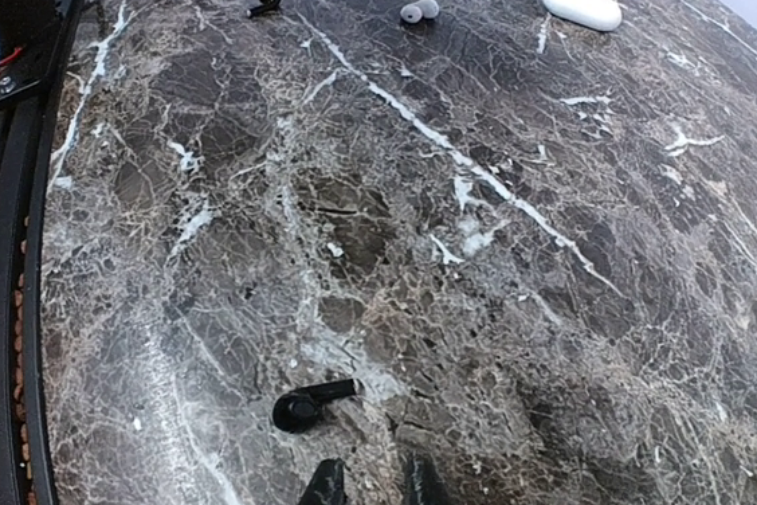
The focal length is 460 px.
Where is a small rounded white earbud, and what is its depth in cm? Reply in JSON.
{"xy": [410, 14], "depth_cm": 29.2}
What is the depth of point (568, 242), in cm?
19.5
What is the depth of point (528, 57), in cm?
28.0
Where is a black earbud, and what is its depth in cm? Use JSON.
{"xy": [297, 411], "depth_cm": 14.7}
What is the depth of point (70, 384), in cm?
15.1
